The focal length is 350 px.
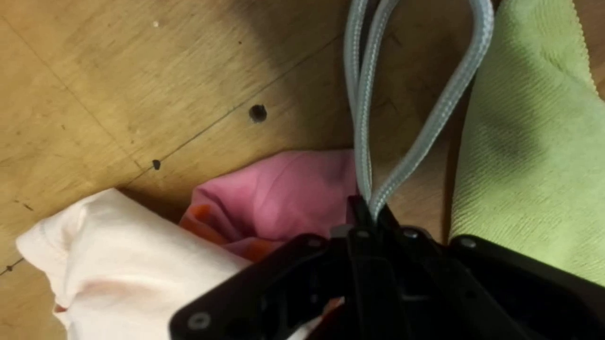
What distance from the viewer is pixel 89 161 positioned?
208 millimetres

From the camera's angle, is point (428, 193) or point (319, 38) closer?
point (319, 38)

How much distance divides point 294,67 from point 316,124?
0.031m

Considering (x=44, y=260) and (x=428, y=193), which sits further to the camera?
(x=44, y=260)

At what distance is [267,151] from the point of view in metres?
0.192

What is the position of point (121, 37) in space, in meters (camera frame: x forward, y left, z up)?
(0.174, 0.092, 0.068)

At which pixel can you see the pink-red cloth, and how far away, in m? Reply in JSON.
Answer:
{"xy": [288, 193], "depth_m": 0.184}

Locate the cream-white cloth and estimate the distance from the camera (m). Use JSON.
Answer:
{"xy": [137, 255], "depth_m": 0.174}

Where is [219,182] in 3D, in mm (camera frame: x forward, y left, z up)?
(199, 49, -6)

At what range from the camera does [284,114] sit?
0.597 feet

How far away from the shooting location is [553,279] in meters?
0.100

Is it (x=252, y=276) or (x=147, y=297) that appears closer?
(x=252, y=276)

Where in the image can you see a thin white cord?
(439,113)

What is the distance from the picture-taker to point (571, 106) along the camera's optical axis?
0.448 ft

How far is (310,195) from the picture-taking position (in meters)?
0.184

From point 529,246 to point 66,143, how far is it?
0.260m

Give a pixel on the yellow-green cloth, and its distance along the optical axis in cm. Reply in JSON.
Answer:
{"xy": [529, 165], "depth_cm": 15.5}

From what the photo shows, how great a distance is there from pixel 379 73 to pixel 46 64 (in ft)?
0.574

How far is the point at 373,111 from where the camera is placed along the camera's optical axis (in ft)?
0.576

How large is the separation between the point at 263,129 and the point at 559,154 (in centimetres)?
13.8

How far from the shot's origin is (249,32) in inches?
6.56
